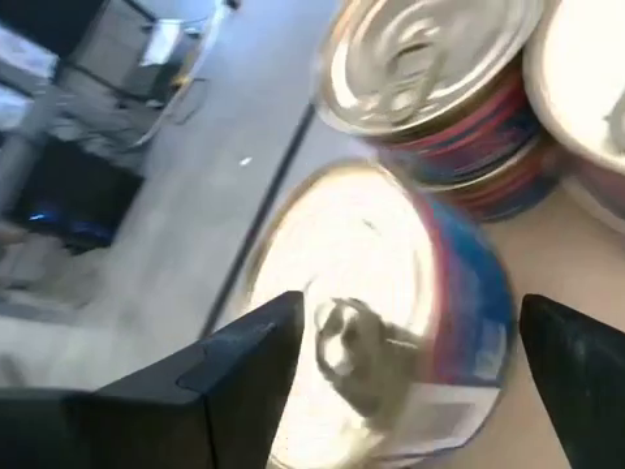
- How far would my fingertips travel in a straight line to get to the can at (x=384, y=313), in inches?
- 0.3 inches
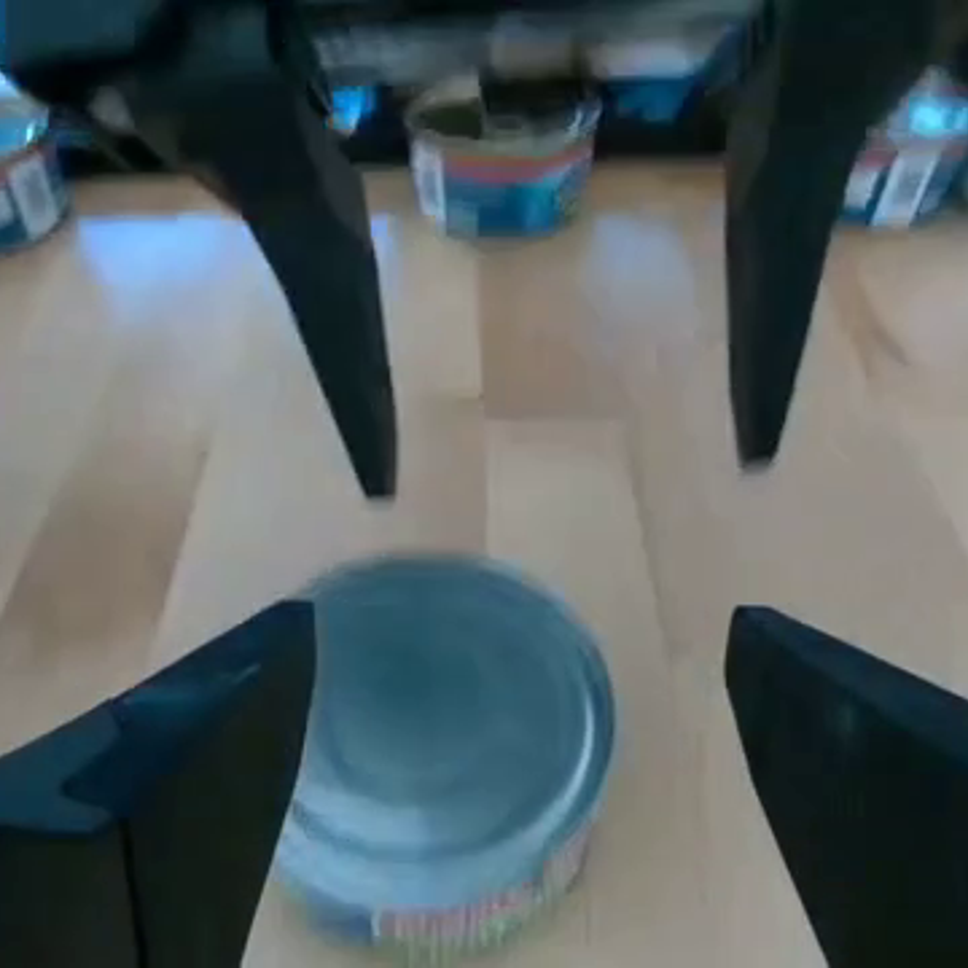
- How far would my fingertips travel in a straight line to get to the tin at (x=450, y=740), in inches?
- 2.7 inches
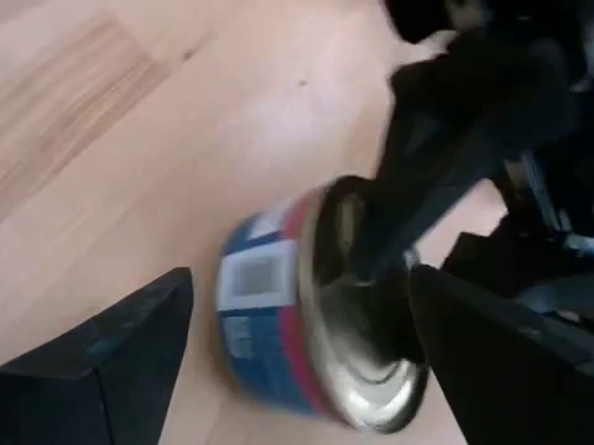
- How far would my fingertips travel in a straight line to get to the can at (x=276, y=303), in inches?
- 0.8 inches
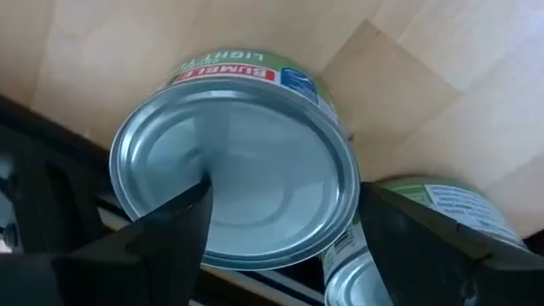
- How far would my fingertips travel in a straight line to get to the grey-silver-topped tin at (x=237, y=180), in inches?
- 0.6 inches
